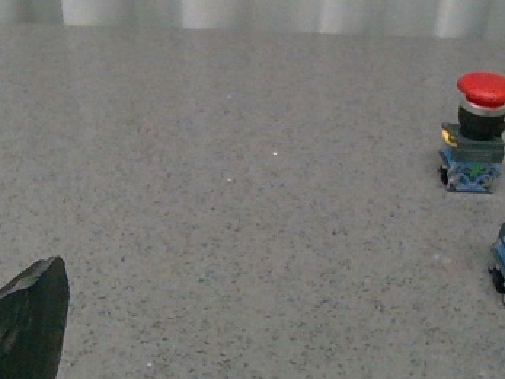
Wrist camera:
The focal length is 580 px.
Along the approach axis only, how far from the fingertips to the red-capped button? Answer: Something like 10.2 inches.
Sideways move to line up with the red-capped button, please. Answer: That's 5.8 inches to the right.
